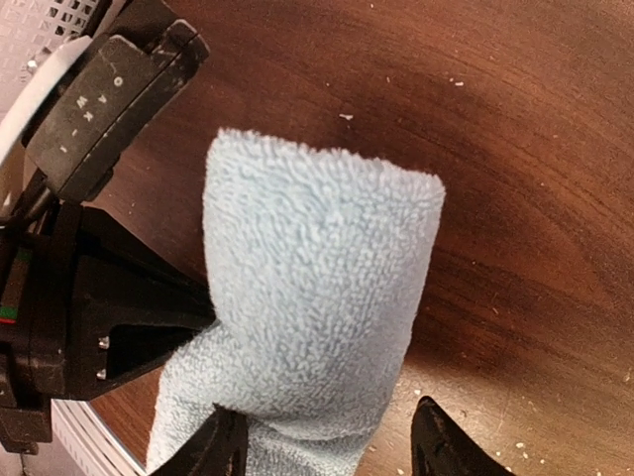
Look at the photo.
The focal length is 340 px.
Query: Work out whether pixel [130, 152] or pixel [66, 208] is the more distant one.
Result: pixel [130, 152]
Query: Distance, pixel [130, 152] to pixel [598, 199]?
Result: 24.5 cm
Query: Calculate the distance from pixel [546, 130] to pixel [271, 50].
Result: 12.7 cm
Query: How much distance separates the camera from pixel [598, 199]?
Result: 9.6 cm
